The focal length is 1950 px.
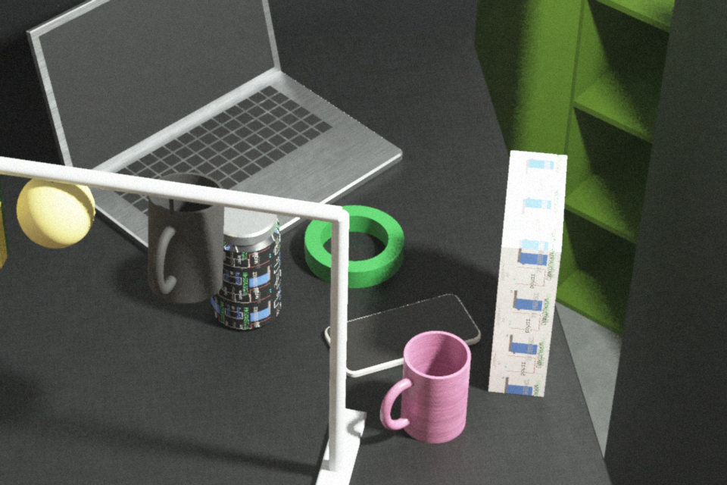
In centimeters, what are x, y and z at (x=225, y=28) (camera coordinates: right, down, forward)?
(-16.5, -25.5, 231.8)

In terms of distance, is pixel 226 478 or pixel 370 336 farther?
pixel 370 336

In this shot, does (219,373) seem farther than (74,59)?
No

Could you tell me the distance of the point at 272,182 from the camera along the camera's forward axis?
2.24 metres

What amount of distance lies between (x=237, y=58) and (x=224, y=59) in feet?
0.07

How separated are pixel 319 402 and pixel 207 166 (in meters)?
0.39

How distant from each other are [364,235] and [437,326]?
0.17 meters

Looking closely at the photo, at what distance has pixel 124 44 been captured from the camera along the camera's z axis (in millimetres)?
2220

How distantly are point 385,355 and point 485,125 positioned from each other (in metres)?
0.42

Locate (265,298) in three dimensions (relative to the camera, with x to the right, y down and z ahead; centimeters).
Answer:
(-10.4, 6.0, 205.4)

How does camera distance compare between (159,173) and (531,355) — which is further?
(159,173)

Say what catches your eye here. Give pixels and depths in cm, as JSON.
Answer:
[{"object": "box", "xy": [528, 273], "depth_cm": 190.4}, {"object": "phone", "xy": [397, 327], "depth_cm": 207.7}]

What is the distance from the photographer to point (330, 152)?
2286 mm

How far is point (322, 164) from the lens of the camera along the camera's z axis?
2270 millimetres

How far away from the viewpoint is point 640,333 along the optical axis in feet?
9.39

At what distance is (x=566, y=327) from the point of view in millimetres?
3435

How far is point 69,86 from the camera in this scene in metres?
2.18

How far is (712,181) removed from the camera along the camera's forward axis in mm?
2450
